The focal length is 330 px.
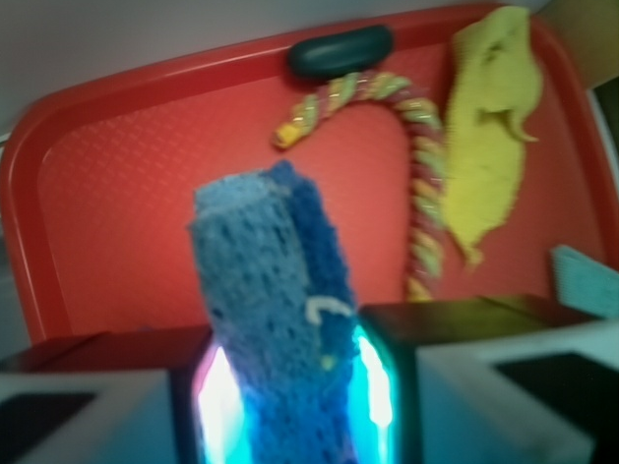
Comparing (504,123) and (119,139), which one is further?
(504,123)

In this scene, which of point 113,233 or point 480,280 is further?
point 480,280

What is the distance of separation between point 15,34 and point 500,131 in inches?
11.34

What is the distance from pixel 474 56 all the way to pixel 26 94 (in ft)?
0.863

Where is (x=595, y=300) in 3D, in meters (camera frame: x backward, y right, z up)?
(-0.222, 0.207, -0.049)

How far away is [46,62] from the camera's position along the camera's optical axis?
0.151 meters

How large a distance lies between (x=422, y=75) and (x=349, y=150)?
77mm

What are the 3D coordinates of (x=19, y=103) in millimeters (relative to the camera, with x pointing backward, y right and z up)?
(-167, -168, 75)

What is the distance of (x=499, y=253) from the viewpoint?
0.224m

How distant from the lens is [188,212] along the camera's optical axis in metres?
0.193

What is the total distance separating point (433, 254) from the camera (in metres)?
0.201

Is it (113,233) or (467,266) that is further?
(467,266)

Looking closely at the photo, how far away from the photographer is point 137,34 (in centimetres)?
16.0

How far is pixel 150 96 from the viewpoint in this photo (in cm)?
18.8

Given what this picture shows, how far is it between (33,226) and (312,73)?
189 mm

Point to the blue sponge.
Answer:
[276, 309]

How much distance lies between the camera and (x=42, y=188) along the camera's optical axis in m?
0.180

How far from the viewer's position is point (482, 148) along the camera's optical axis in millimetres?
221
